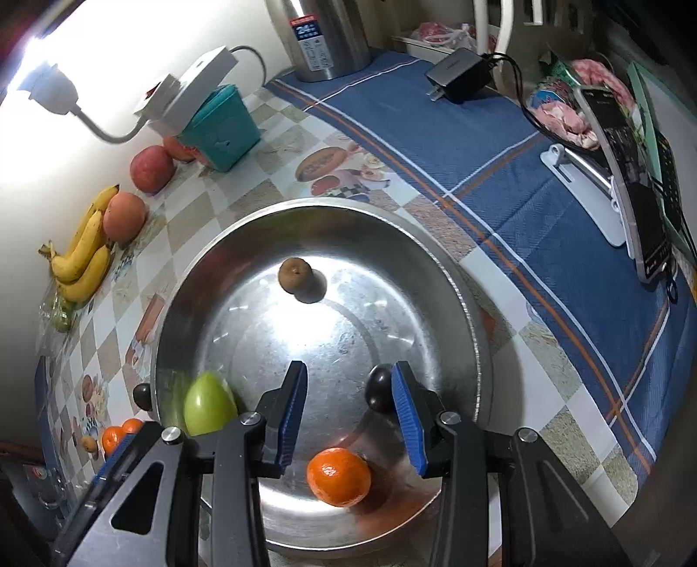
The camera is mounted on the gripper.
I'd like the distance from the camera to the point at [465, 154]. 7.6 inches
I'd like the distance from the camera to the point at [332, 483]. 4.5 inches
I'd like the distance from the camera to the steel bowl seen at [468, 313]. 4.9 inches
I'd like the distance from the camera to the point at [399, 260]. 6.3 inches
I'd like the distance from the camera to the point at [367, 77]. 10.7 inches
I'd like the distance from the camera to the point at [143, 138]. 10.8 inches
